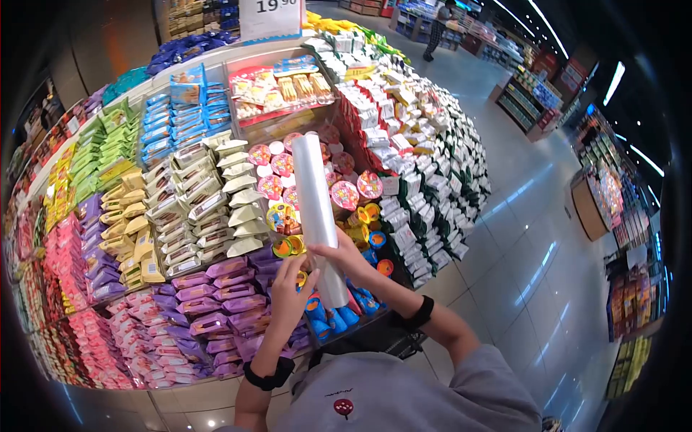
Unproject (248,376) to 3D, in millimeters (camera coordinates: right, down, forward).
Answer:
(-162, 282, 292)

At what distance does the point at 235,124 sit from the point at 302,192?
1.011 ft

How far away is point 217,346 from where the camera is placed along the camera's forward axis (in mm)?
451

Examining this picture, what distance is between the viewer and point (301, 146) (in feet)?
1.19

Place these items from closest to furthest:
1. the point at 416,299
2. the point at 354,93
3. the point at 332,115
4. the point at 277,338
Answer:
the point at 277,338
the point at 416,299
the point at 354,93
the point at 332,115

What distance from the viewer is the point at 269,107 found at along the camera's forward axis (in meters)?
0.51

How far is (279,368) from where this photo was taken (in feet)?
1.10

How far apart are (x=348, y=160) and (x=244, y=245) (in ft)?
1.28

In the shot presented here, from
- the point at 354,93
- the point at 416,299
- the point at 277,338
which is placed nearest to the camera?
the point at 277,338

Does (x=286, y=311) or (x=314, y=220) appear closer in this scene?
(x=286, y=311)

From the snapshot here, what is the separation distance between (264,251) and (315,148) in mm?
271

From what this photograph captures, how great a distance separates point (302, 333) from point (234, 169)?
455 millimetres

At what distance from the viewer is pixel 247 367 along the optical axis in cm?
30.4

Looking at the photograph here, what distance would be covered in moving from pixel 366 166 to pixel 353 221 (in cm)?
16.2

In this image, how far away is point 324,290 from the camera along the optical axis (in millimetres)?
380

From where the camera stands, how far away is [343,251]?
1.185ft

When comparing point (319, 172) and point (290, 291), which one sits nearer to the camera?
point (290, 291)

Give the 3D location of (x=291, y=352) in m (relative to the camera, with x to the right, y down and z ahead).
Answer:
(-0.125, 0.344, 0.478)

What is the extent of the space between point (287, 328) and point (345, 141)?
0.56 m

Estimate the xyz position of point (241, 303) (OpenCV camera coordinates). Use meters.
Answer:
(-0.230, 0.202, 0.452)

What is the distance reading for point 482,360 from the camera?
198 millimetres

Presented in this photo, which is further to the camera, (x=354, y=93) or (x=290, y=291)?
(x=354, y=93)

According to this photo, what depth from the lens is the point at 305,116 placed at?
615 mm
